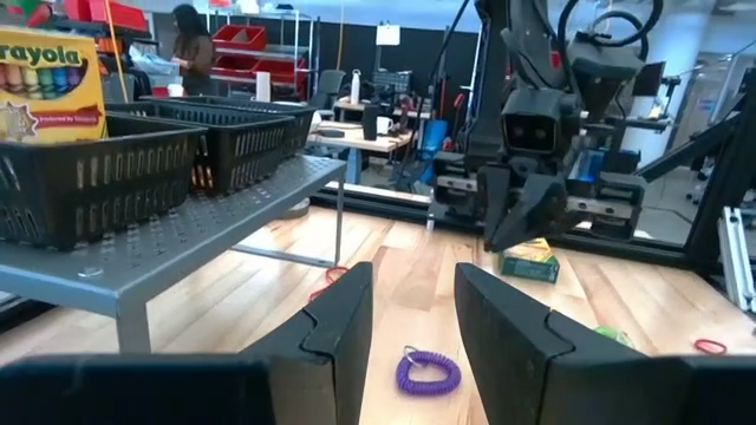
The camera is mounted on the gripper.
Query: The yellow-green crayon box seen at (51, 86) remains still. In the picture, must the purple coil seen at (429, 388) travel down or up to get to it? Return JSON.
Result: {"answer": "up"}
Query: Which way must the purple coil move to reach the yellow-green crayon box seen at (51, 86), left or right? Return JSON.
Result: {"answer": "left"}
